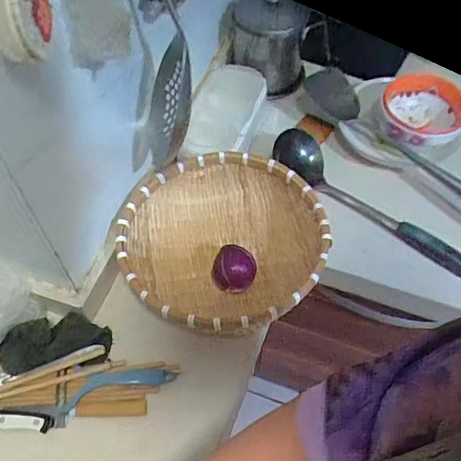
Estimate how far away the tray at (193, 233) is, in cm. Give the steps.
Opposite edges: (115, 243), (331, 243)
True span ≈ 29.4 cm
Span in the image = 331 - 115 = 216 px
Focal length ≈ 480 px
Depth = focal length × true span / span in the image = 480 × 29.4 / 216 = 65.3 cm
